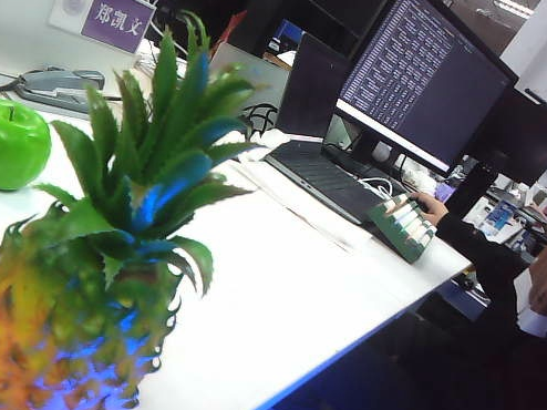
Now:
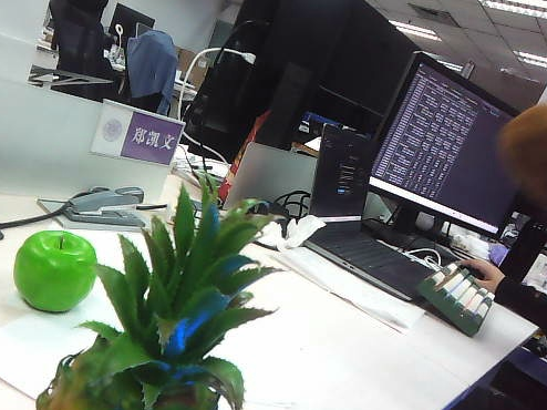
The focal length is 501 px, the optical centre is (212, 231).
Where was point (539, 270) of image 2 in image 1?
[478, 213]
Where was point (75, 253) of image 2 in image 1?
[27, 127]
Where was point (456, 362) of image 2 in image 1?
[396, 285]
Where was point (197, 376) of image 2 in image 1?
[162, 254]
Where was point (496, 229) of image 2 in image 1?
[447, 168]
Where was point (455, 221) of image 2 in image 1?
[411, 154]
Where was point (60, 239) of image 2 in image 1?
[10, 110]
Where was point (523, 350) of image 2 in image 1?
[452, 283]
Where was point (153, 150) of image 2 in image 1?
[118, 33]
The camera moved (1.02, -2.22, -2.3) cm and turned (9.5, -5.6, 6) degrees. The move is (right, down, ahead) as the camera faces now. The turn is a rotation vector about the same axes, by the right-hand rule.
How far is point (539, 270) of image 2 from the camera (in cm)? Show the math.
Same point in image 1: (478, 213)
Lens distortion: small
With the camera's turn undone = (478, 213) rotated by (-9.5, 5.6, -6) degrees = (546, 265)
Disparity in x = 546 - 539 = 7 px, too small to triangulate
Depth by eye ~ 173.0 cm
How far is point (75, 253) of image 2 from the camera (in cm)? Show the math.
Same point in image 1: (27, 127)
Lens distortion: small
With the camera's turn undone = (27, 127) rotated by (-9.5, 5.6, -6) degrees = (78, 230)
Disparity in y = 230 - 253 = -23 px
Pixels from centre = 230 - 231 = -1 px
Depth = (focal length * move down - pixels from centre * move ahead) / disparity = (501 * (-2.22) - (-1) * (-2.3)) / (-23) = (-1112.22 - 2.3) / (-23) = -1114.52 / (-23) = 48.5 cm
